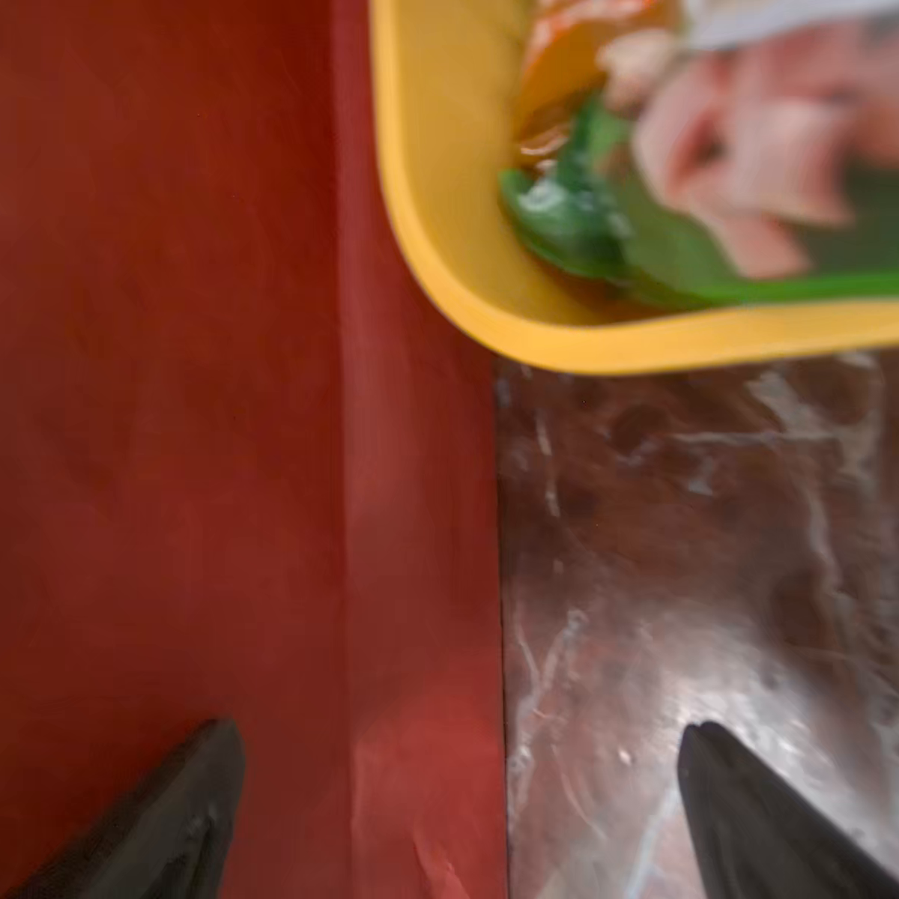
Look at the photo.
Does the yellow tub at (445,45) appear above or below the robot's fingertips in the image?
above
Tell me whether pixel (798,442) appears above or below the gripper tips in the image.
above
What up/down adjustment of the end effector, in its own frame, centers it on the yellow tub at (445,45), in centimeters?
11.2 up
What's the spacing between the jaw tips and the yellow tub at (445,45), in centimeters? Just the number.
13.0
